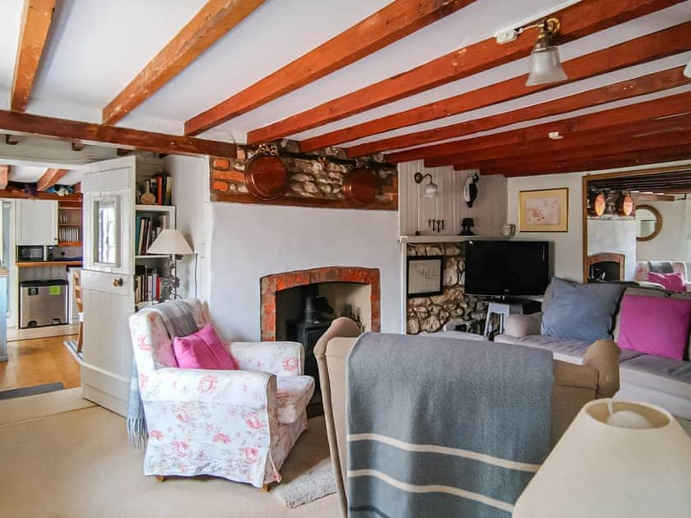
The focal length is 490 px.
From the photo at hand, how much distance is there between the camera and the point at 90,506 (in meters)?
2.43

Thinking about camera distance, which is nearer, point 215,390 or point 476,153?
point 215,390

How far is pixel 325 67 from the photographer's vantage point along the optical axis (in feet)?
6.71

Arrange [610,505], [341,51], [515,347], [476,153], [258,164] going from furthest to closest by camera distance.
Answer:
[476,153] → [258,164] → [341,51] → [515,347] → [610,505]

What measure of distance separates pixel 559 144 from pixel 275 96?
2.35 meters

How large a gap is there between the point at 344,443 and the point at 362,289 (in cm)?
308

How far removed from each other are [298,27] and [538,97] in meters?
1.55

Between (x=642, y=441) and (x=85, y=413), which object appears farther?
(x=85, y=413)

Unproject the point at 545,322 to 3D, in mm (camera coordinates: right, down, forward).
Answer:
(1710, 544, 4156)

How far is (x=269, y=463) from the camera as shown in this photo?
2533 millimetres

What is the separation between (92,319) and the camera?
4043 millimetres

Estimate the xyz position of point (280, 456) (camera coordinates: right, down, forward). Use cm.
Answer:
(-36, 108, 266)

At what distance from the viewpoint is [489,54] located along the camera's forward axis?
1988mm

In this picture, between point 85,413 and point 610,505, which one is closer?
point 610,505

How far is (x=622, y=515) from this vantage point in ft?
2.20

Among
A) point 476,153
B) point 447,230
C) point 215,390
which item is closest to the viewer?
point 215,390

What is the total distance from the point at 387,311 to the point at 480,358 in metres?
3.43

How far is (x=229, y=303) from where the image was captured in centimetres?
361

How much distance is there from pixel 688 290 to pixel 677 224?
2.12 feet

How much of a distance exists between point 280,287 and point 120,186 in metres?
1.44

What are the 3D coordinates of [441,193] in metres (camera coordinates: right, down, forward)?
(0.99, -0.68, 5.05)

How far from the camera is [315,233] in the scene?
4.07 metres

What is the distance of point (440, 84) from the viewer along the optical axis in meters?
2.26
